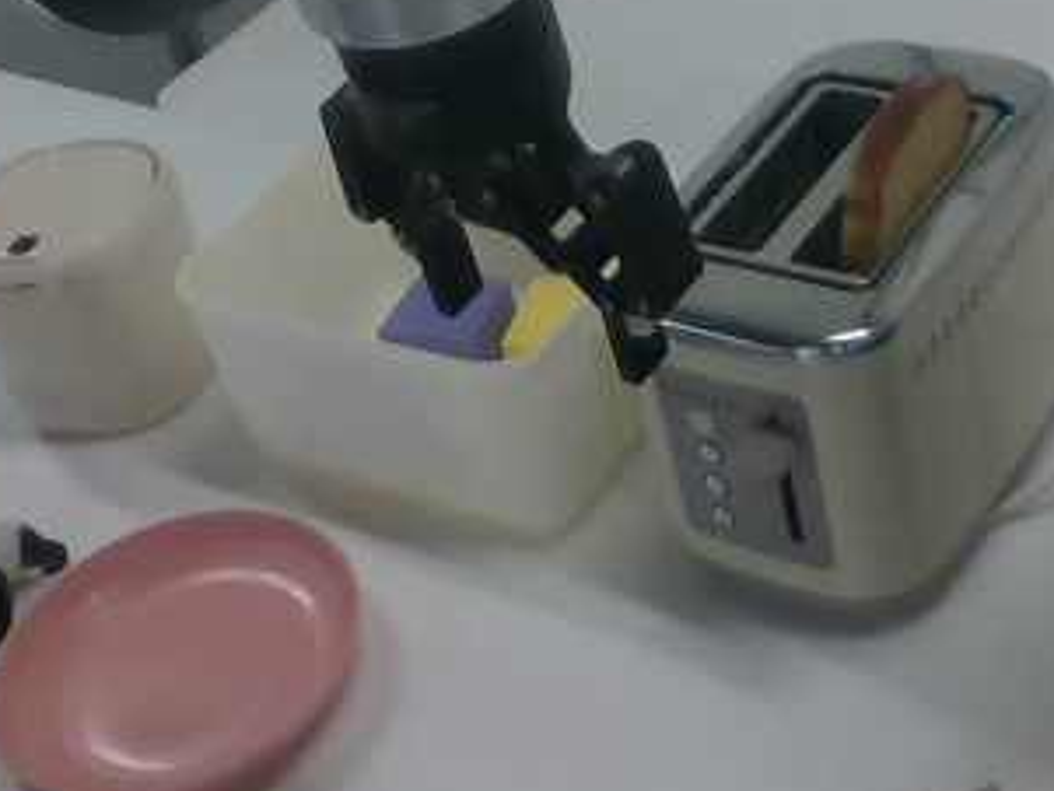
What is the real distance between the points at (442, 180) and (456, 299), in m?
0.092
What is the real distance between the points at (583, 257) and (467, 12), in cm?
11.4
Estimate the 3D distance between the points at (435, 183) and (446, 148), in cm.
4.7
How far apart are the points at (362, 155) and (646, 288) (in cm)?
13.1
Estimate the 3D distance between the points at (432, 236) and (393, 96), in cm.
12.3
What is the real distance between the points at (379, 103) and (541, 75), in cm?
5.4
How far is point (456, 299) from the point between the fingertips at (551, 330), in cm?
4.4
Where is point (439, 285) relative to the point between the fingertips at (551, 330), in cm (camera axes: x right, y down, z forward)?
-4.3, -1.7, 1.2
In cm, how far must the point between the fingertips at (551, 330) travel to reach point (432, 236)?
5.8
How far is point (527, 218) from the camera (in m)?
0.736
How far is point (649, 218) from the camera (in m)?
0.719
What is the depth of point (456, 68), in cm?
68.7
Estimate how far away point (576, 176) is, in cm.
72.1
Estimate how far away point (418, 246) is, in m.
0.812
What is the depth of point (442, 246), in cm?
81.7
